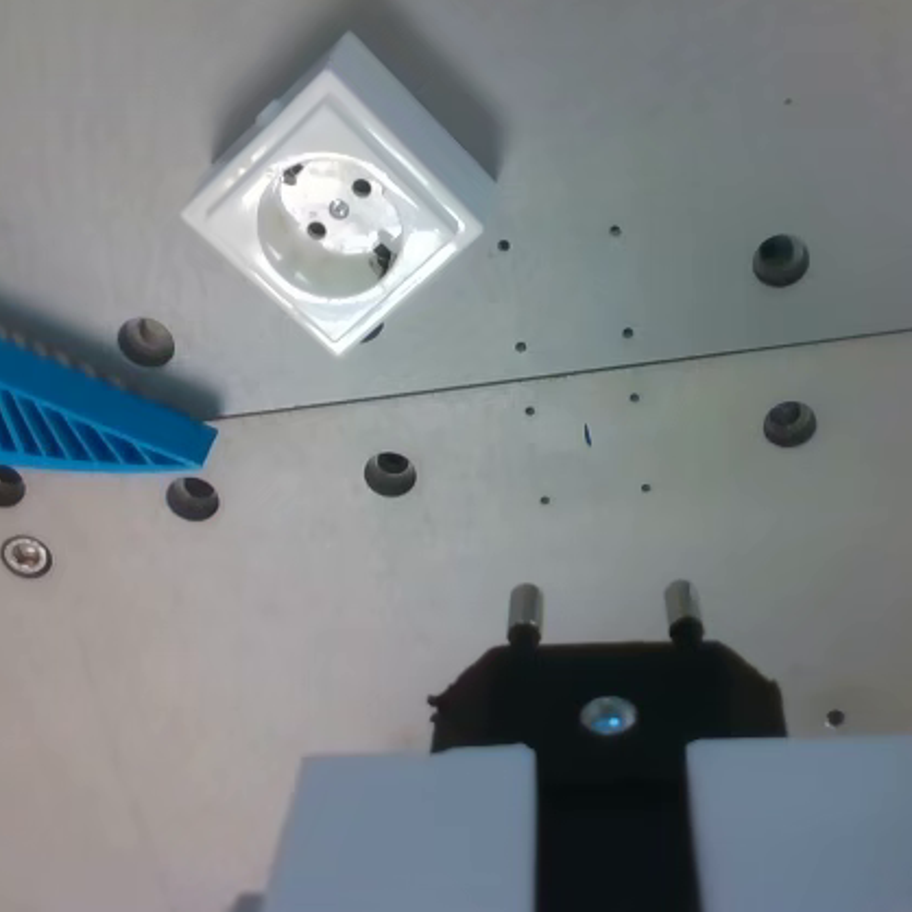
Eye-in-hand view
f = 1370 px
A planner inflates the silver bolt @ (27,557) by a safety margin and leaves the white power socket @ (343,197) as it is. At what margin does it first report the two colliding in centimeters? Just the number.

15.0

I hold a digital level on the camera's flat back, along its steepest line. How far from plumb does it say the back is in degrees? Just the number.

61

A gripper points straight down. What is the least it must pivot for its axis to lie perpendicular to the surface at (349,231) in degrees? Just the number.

4

